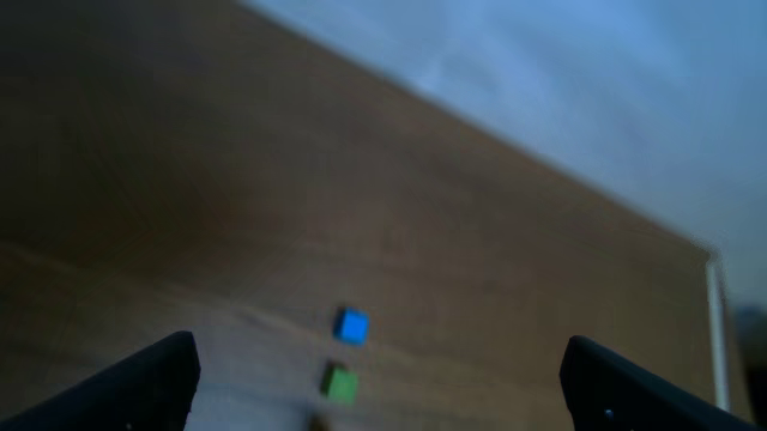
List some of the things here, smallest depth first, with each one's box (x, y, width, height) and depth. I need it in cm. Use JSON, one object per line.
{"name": "green cube", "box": [324, 365, 34, 40], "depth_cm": 38.8}
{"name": "blue cube", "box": [336, 309, 32, 36], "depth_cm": 41.4}

